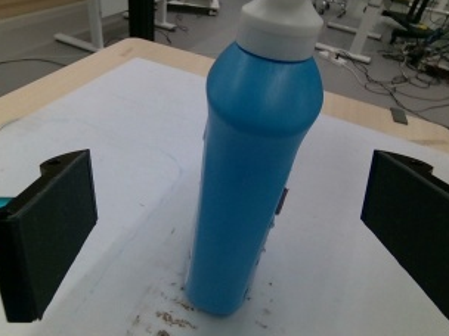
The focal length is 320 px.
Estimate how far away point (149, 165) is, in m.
0.330
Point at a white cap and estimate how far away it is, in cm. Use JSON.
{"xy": [279, 18], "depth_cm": 11.8}
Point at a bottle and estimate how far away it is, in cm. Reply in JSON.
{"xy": [265, 86], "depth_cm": 12.3}
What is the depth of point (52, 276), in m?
0.078
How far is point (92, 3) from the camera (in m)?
1.868
